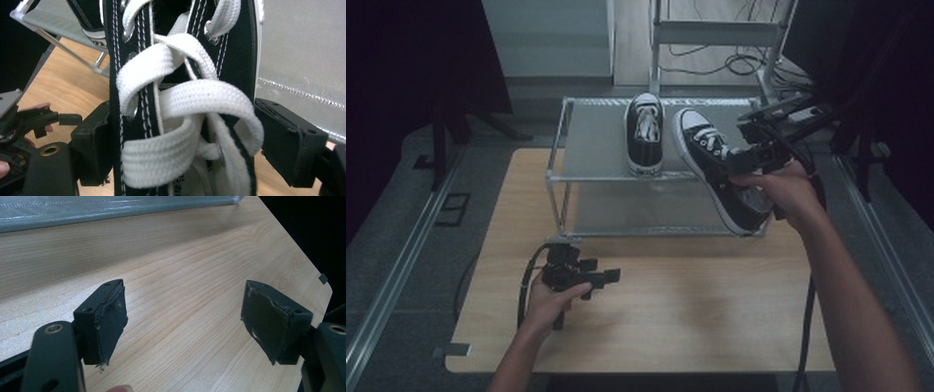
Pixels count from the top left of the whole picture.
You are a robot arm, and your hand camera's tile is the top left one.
* **the spot at pixel (239, 73) camera distance:** 7.4 centimetres
* **closest between the spot at pixel (14, 56) and the spot at pixel (108, 152):** the spot at pixel (108, 152)
* **the spot at pixel (14, 56) / the spot at pixel (73, 144) distance:** 73.5 centimetres
* **range to the spot at pixel (275, 119):** 7.5 centimetres
* **the spot at pixel (73, 144) distance from lens:** 6.2 centimetres
* **spatial distance the spot at pixel (144, 105) to the spot at pixel (222, 31):** 4.1 centimetres
